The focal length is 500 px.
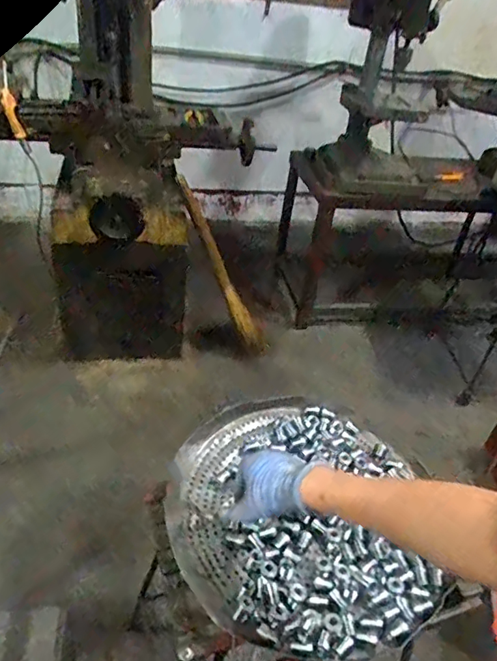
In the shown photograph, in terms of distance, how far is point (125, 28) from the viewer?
1587mm

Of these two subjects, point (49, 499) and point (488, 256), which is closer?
point (49, 499)

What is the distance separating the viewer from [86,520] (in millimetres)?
1556

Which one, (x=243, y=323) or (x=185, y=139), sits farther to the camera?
(x=243, y=323)

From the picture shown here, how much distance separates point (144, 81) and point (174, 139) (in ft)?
1.314

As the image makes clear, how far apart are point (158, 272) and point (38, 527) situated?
91.7 centimetres

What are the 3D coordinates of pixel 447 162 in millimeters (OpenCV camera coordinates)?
(934, -789, 2391)

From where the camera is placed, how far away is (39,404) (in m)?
1.709

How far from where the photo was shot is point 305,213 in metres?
2.708

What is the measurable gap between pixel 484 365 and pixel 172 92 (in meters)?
1.980

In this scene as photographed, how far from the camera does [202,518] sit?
0.690m

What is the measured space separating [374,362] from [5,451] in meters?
1.372

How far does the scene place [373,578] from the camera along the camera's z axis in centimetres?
64.1

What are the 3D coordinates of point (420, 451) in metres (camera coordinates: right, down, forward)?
(0.686, 0.484, 2.046)

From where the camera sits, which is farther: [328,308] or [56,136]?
[328,308]

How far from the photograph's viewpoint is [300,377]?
2.098 m

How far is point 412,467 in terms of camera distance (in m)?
0.792

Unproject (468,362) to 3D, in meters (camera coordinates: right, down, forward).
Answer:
(0.860, 0.124, 2.006)

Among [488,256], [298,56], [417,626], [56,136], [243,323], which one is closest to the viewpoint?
[417,626]

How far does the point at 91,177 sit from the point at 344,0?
4.269 feet

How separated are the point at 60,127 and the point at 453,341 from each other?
162.6 centimetres

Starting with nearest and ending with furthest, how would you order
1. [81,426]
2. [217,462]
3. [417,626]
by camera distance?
1. [417,626]
2. [217,462]
3. [81,426]

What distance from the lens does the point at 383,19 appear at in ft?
6.150
